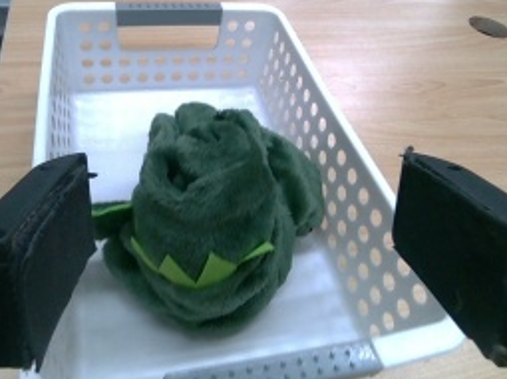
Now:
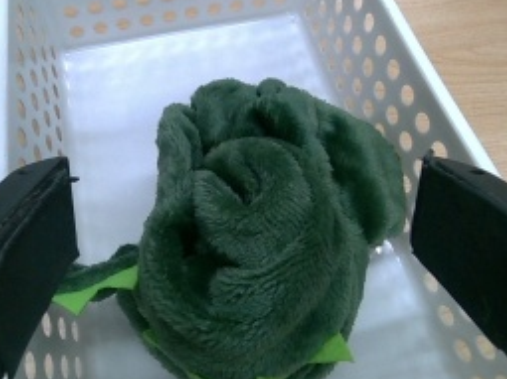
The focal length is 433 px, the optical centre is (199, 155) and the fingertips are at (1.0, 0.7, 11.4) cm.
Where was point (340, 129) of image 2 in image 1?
[277, 145]
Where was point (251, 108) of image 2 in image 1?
[216, 114]
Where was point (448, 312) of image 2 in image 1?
[353, 281]
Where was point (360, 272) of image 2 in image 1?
[287, 243]
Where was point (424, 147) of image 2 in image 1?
[343, 176]
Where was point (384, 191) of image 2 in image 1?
[306, 185]
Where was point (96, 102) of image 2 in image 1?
[97, 130]
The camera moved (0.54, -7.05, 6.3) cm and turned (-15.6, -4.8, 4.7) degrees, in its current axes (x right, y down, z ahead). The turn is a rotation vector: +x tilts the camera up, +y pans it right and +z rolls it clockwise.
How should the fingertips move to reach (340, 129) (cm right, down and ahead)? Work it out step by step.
In image 1: (277, 145)
Lens distortion: small
Corrected for the turn = (277, 145) rotated by (15.6, 4.8, -4.7) degrees = (314, 13)
Parallax in y = 13 - 129 = -116 px
Pixels from centre = 13 - 155 = -142 px
Depth = (focal length × move down - pixels from centre × move ahead) / parallax = (433 × (-7.05) - (-142) × 6.3) / (-116) = (-3052.65 - (-894.6)) / (-116) = -2158.05 / (-116) = 18.6 cm
Right of the camera = (x - centre x) × depth / focal length = (340 - 199) × 18.6 / 433 = 6.1 cm
Down from the camera = (y - centre y) × depth / focal length = (129 - 155) × 18.6 / 433 = -1.1 cm
From the fingertips = (right, down, depth) - fingertips = (6.1, -1.1, 18.6) - (1.0, 0.7, 11.4) = (5.1, -1.8, 7.2) cm
Between the fingers? no
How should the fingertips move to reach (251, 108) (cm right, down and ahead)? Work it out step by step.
In image 1: (216, 114)
Lens distortion: small
Corrected for the turn = (216, 114) rotated by (15.6, 4.8, -4.7) degrees = (246, -15)
Parallax in y = -15 - 108 = -123 px
Pixels from centre = -15 - 155 = -170 px
Depth = (focal length × move down - pixels from centre × move ahead) / parallax = (433 × (-7.05) - (-170) × 6.3) / (-123) = (-3052.65 - (-1071)) / (-123) = -1981.65 / (-123) = 16.1 cm
Right of the camera = (x - centre x) × depth / focal length = (251 - 199) × 16.1 / 433 = 1.9 cm
Down from the camera = (y - centre y) × depth / focal length = (108 - 155) × 16.1 / 433 = -1.7 cm
From the fingertips = (right, down, depth) - fingertips = (1.9, -1.7, 16.1) - (1.0, 0.7, 11.4) = (0.9, -2.4, 4.7) cm
Between the fingers? no
